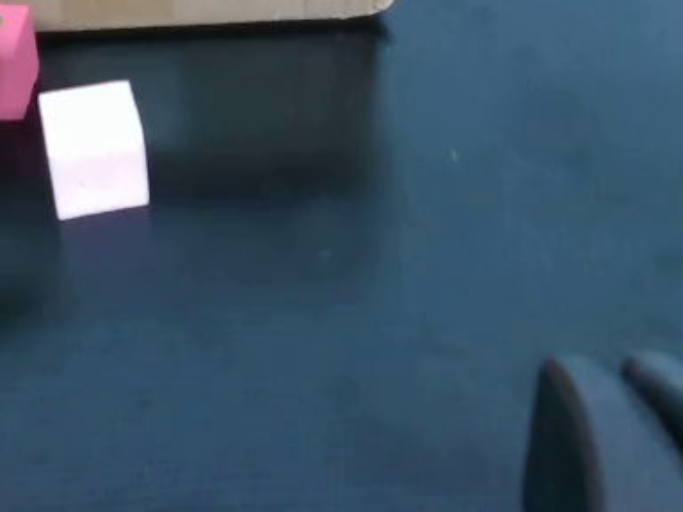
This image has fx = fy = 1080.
true width of the smaller box seen at x=91, y=123 ... 3.5 cm
